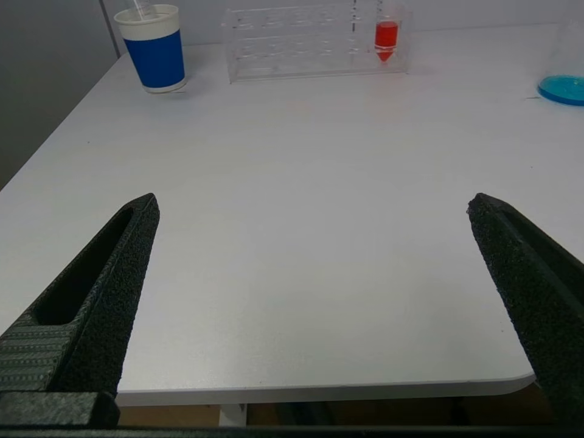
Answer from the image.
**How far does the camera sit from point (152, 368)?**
22.4 cm

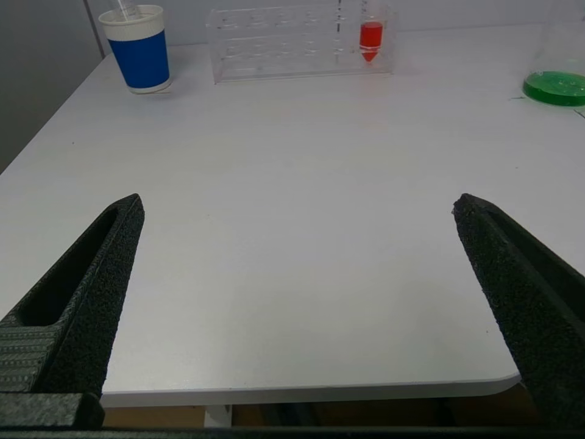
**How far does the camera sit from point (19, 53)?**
68.0 cm

